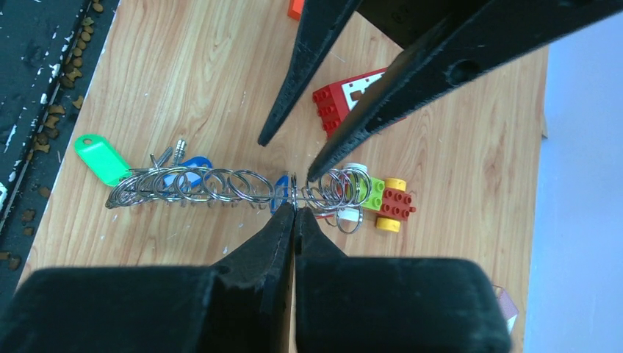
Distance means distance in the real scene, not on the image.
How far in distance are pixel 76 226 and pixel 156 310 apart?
0.840 feet

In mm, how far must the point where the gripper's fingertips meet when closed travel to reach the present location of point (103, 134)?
187

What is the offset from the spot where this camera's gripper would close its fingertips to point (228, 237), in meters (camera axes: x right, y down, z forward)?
(-0.068, 0.040, 0.141)

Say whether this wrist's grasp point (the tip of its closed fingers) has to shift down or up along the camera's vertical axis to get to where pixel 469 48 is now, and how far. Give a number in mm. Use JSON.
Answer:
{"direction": "up", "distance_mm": 54}

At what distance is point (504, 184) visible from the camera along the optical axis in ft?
1.772

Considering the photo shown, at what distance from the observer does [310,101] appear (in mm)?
343

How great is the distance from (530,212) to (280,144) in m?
0.521

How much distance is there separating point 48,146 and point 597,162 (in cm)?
76.3

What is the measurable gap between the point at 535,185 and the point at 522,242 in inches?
4.60

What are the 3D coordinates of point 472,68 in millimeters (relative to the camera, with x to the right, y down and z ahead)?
(50, -32, 95)

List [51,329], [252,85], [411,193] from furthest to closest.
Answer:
[411,193] → [252,85] → [51,329]

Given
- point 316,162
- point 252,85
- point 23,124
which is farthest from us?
point 252,85

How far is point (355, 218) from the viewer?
1.096 ft

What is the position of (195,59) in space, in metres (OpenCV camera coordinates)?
(-0.101, -0.104, 0.282)

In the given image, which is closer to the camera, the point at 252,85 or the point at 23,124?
the point at 23,124

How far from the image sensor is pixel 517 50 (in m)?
0.085

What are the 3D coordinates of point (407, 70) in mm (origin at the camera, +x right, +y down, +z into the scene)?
(33, -34, 103)

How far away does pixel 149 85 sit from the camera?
0.860ft

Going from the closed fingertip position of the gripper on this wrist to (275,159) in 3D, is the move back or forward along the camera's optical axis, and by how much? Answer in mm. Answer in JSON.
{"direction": "forward", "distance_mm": 169}

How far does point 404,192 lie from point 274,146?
0.540 ft

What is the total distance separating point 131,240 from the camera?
0.250 meters

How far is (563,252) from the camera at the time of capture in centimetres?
54.5

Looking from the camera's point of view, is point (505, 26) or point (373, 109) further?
point (373, 109)

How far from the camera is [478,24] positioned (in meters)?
0.084

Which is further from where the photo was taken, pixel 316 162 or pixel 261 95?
pixel 261 95

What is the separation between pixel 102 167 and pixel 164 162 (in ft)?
0.148

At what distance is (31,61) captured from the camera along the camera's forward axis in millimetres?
223
